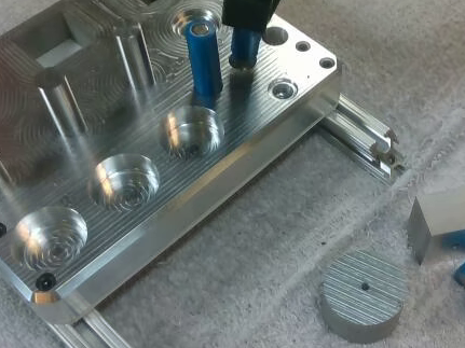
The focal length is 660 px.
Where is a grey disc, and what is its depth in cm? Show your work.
Position in the image: (365, 288)
Edge pixels: (347, 339), (375, 256)
Size in the image = √((375 − 347)² + (339 − 256)²) = 88 px
Real size ≈ 5.2 cm
Distance from the camera = focal length × real size ÷ size in the image = 660 × 5.2 ÷ 88 = 39.0 cm
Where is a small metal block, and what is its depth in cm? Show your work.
Position in the image: (449, 218)
Edge pixels: (440, 193), (454, 247)
Size in the image = √((454 − 440)² + (247 − 193)²) = 56 px
Real size ≈ 3.5 cm
Distance from the camera = focal length × real size ÷ size in the image = 660 × 3.5 ÷ 56 = 41.2 cm
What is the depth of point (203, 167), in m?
0.39
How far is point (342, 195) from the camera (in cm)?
45.2
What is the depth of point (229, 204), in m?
0.45
